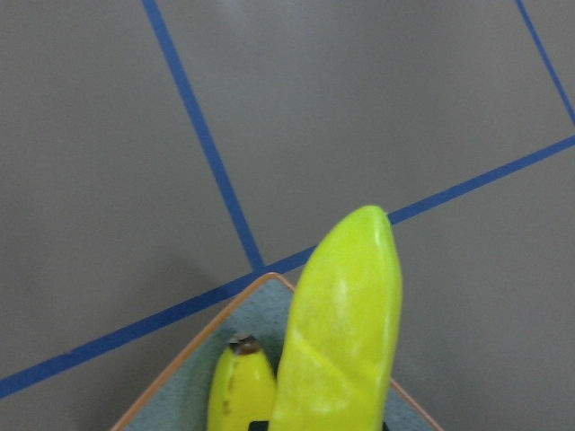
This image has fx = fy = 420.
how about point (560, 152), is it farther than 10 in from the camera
Yes.
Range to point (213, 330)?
9.3 in.
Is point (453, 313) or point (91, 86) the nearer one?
Point (91, 86).
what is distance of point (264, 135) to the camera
13.1 in.
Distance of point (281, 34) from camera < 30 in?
Yes.
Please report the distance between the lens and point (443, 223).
14.9 in.
